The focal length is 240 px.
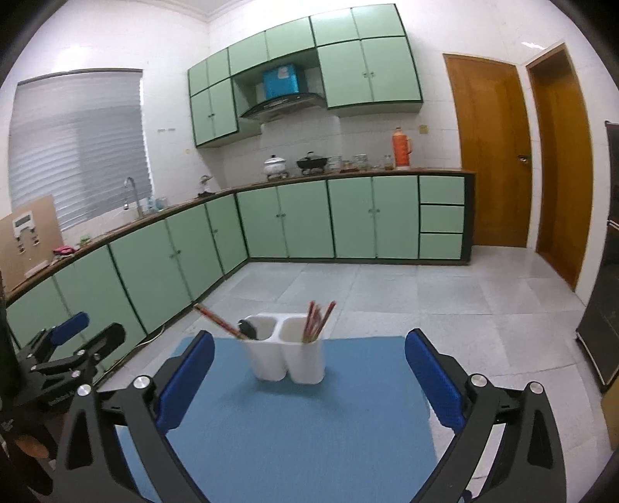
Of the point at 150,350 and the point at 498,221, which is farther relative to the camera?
the point at 498,221

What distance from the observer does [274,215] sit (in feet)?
7.04

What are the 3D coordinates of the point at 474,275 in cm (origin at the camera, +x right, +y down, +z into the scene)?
(130.7, 9.3, 155.5)

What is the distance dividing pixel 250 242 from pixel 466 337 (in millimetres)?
2070

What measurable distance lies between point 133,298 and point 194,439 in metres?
1.31

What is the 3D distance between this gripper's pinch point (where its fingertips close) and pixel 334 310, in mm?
1377

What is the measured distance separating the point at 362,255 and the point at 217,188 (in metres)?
1.87

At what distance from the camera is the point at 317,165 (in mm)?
2054

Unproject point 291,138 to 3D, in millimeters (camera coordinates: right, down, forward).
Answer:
(-198, -1335, 2290)

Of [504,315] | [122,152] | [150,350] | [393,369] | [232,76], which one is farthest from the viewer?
[232,76]

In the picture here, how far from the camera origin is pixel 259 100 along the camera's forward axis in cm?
218.5

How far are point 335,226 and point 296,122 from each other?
124.4 cm

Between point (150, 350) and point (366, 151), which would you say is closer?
point (150, 350)

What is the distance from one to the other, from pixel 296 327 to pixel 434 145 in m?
2.24

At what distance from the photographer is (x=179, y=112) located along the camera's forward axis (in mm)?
1898

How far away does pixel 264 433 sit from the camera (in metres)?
0.32

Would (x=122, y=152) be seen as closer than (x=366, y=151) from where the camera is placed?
Yes

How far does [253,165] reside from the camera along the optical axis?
2.56m

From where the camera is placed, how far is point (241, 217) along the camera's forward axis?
7.483ft

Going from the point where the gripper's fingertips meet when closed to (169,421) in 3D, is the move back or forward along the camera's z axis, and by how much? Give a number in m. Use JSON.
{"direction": "back", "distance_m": 0.065}

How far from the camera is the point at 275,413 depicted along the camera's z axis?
0.36 metres

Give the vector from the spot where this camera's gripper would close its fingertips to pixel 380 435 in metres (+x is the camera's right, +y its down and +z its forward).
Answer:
(0.110, 0.233, 0.161)

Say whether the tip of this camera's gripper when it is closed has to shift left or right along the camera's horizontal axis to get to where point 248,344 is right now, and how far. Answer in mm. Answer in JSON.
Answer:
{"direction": "left", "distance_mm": 107}

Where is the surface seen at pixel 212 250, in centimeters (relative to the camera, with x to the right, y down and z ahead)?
(-84.0, -11.0, 193.9)

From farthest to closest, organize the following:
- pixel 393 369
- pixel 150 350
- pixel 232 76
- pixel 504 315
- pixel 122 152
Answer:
pixel 232 76, pixel 122 152, pixel 150 350, pixel 504 315, pixel 393 369

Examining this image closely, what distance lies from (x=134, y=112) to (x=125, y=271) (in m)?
1.54

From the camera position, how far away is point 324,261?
217.7cm
